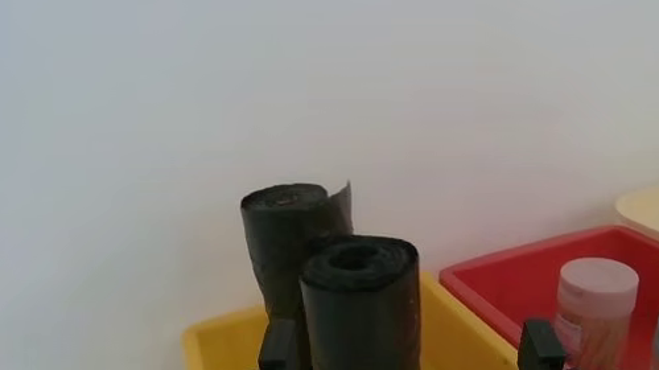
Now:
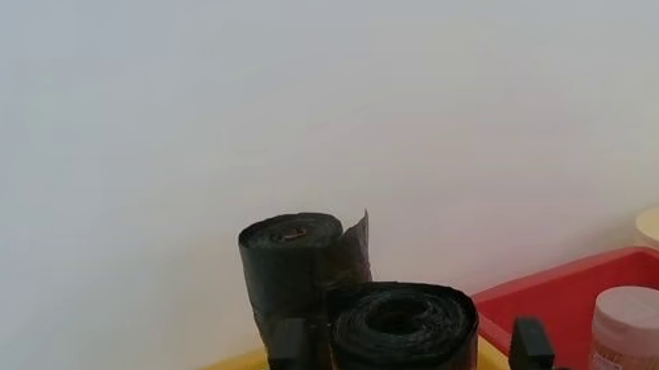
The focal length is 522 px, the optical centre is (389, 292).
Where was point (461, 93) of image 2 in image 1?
[447, 80]
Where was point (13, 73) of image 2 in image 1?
[56, 62]
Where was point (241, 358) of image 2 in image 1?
[244, 312]
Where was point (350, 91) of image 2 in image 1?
[344, 79]
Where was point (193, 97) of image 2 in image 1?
[205, 83]
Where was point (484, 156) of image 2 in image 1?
[469, 138]
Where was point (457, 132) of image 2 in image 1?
[443, 116]
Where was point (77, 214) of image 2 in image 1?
[106, 183]
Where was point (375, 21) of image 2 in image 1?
[367, 16]
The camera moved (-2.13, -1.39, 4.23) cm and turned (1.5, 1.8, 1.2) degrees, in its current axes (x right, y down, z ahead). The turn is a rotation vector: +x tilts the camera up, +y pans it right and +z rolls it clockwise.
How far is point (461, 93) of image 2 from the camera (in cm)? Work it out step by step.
Match in image 1: (447, 80)
Lens distortion: small
Corrected for the turn = (447, 80) rotated by (-1.5, -1.8, -1.2) degrees = (426, 95)
Shift in x = 426 − 461 = -35 px
Pixels from centre = 426 − 389 = 37 px
Depth = (focal length × move right − pixels from centre × move ahead) / shift = (522 × (-2.13) − 37 × 4.23) / (-35) = (-1111.86 − 156.51) / (-35) = -1268.37 / (-35) = 36.2 cm
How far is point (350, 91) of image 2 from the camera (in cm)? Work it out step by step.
Match in image 1: (344, 79)
Lens distortion: small
Corrected for the turn = (344, 79) rotated by (-1.5, -1.8, -1.2) degrees = (324, 95)
Shift in x = 324 − 350 = -26 px
Pixels from centre = 324 − 389 = -65 px
Depth = (focal length × move right − pixels from centre × move ahead) / shift = (522 × (-2.13) − (-65) × 4.23) / (-26) = (-1111.86 − (-274.95)) / (-26) = -836.91 / (-26) = 32.2 cm
